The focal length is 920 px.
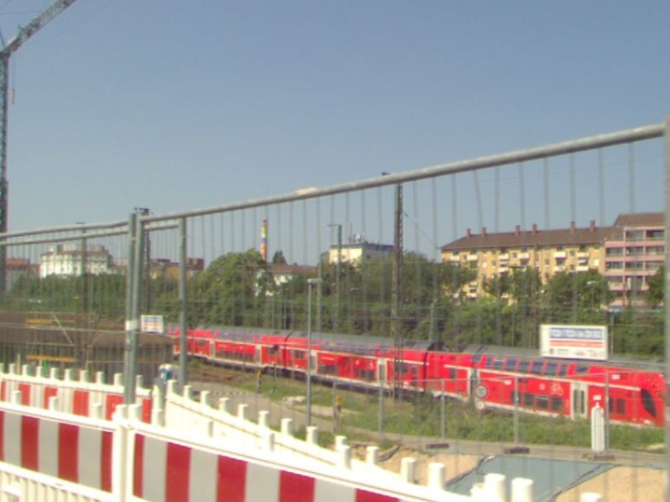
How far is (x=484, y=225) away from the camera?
286 cm

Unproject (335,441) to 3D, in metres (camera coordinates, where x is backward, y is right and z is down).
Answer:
(-27.92, 0.05, 5.63)

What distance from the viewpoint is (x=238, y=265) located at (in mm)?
4255

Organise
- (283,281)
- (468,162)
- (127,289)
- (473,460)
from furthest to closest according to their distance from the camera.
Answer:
(473,460), (127,289), (283,281), (468,162)

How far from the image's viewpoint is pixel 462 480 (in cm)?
2186

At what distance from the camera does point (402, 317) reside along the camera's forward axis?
196ft

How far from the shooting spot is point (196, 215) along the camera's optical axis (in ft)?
14.8

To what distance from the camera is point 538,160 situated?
107 inches

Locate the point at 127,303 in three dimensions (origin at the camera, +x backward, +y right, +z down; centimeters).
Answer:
(-502, -110, 28)

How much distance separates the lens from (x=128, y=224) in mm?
5167

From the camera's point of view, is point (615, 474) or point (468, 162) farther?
point (615, 474)

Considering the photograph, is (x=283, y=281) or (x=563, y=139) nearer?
(x=563, y=139)

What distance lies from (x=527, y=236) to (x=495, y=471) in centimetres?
1990

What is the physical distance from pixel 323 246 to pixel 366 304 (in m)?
0.39

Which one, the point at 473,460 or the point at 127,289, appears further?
the point at 473,460

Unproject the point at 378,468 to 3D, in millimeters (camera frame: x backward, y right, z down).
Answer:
(-24135, 1198, 5590)

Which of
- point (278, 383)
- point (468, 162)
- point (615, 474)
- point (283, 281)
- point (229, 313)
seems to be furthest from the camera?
point (278, 383)

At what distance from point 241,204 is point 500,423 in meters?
30.6

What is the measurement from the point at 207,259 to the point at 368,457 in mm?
21594

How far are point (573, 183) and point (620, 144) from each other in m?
0.16

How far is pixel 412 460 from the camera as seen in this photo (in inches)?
954

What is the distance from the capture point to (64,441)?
4277 millimetres

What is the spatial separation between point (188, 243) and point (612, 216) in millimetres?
3088
